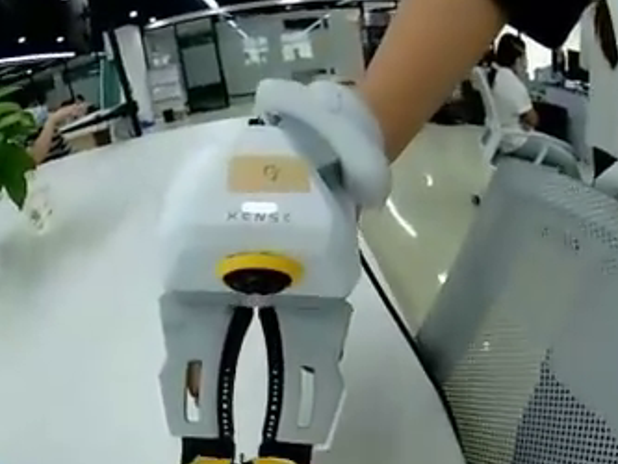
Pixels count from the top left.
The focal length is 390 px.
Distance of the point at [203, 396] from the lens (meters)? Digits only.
0.15
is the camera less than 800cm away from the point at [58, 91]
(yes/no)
yes
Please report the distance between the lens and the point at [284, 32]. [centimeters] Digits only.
519
